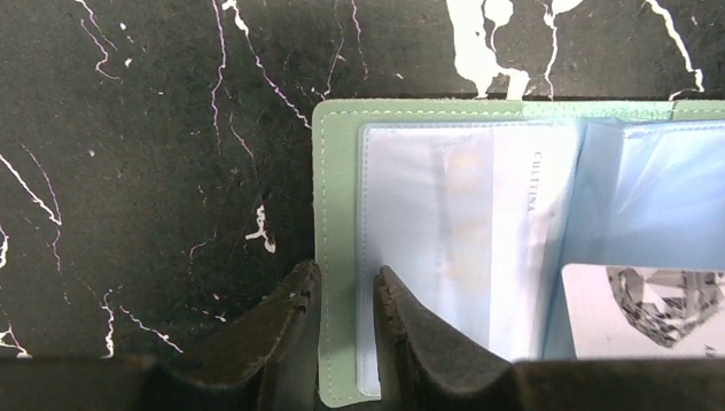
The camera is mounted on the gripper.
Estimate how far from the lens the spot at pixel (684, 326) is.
The depth is 0.116 metres.
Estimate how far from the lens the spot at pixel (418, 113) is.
The depth is 0.140 metres.
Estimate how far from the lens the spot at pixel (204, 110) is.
The depth is 0.140 metres.
